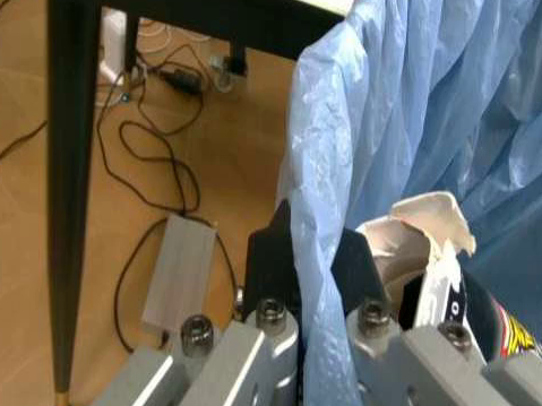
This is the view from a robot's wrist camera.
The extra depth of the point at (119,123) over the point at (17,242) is 26.7 cm.
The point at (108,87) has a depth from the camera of 116.9 cm.
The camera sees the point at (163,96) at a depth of 123.4 cm.
